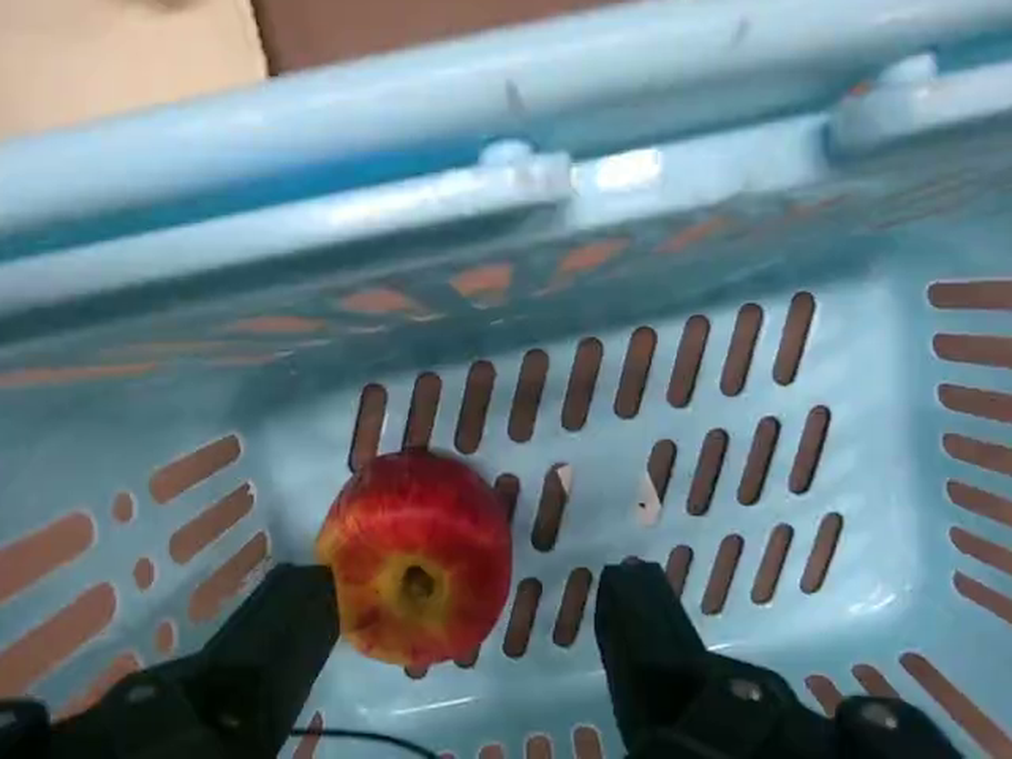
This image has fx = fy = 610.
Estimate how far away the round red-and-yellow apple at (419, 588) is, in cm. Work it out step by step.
Physical size: about 7.2 cm
Edge pixels: (401, 451), (430, 664)
Size in pixels = sqrt((430 - 401)^2 + (664 - 451)^2) = 215 px
Distance from the camera = focal length * physical size / size in pixels = 610 * 7.2 / 215 = 20.4 cm
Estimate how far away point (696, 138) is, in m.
0.074
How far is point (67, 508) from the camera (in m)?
0.143
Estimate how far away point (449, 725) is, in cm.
26.0
